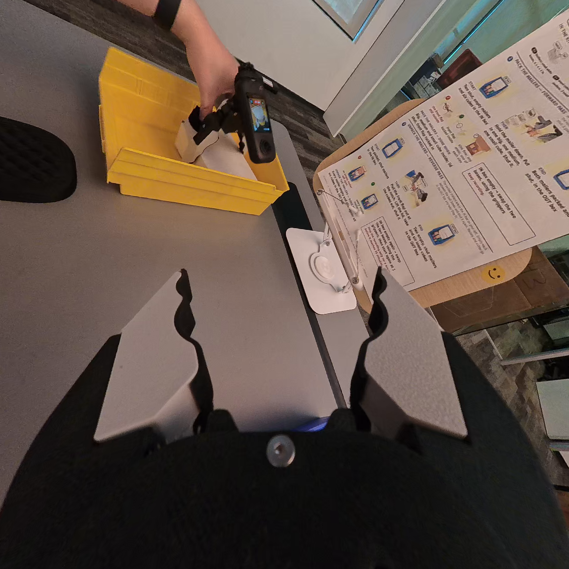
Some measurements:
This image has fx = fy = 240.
How far does the camera sit from pixel (x=130, y=357)?
A. 76 mm
B. 8 mm
C. 36 mm
D. 17 mm
A
For the log: distance between pixel (x=130, y=357) and pixel (x=79, y=12)?
A. 1205 mm
B. 549 mm
C. 2647 mm
C
Who's farther from the camera here, pixel (x=141, y=568) or pixel (x=114, y=229)?
A. pixel (x=141, y=568)
B. pixel (x=114, y=229)
B
Compared with pixel (x=538, y=336), is pixel (x=79, y=12) closer to the camera?
A. Yes
B. No
A
Depth to pixel (x=1, y=544), please.
A. 42 mm
B. 86 mm
C. 177 mm
A
